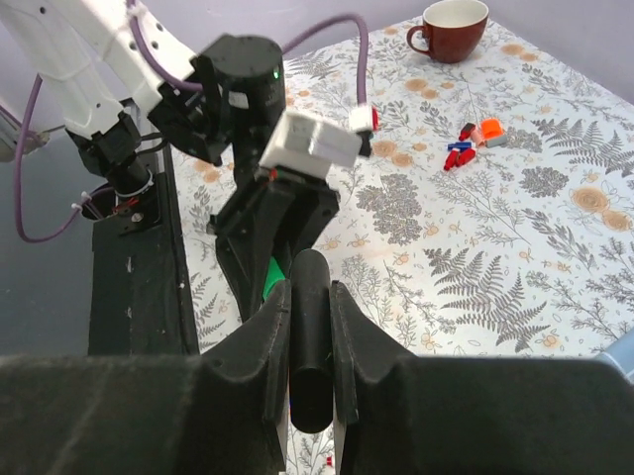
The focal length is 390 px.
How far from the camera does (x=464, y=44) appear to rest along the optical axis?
0.679 m

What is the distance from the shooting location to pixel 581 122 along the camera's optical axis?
575 millimetres

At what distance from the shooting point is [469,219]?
50.3cm

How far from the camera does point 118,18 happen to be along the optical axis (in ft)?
1.086

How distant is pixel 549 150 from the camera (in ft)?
1.810

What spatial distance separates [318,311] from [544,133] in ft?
1.954

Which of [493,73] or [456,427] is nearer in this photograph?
[456,427]

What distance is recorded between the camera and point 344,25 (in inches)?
33.61

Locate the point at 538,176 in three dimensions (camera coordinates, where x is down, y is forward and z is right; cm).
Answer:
(-8.9, 52.6, 30.1)

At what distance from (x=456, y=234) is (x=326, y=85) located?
42.3 centimetres

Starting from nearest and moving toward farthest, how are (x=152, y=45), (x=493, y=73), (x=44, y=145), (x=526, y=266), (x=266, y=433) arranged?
(x=266, y=433) → (x=152, y=45) → (x=526, y=266) → (x=493, y=73) → (x=44, y=145)

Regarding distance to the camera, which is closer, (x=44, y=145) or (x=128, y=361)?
(x=128, y=361)

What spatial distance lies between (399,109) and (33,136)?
0.744m

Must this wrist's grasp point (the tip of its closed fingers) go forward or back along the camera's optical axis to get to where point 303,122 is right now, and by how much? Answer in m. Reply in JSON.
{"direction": "forward", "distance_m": 0.119}

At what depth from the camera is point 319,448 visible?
1.215 feet

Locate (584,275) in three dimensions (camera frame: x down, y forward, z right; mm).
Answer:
(38, 429, 298)

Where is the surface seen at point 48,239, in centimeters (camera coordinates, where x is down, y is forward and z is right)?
(-0.3, 61.9, -43.3)

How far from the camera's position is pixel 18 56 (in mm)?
722

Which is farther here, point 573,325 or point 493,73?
point 493,73

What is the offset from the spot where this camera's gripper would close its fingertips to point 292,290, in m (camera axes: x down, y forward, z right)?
(-0.002, -0.013, -0.007)

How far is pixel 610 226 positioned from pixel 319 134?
407 millimetres

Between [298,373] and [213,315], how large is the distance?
0.401 m

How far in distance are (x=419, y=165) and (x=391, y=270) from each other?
0.189 meters

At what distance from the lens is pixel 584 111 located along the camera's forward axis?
588 millimetres

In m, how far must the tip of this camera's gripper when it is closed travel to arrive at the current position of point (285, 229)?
0.184

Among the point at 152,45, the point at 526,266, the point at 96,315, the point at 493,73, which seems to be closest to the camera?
the point at 152,45

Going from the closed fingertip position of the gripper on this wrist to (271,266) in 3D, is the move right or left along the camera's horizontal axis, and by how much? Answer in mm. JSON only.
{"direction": "left", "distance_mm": 36}
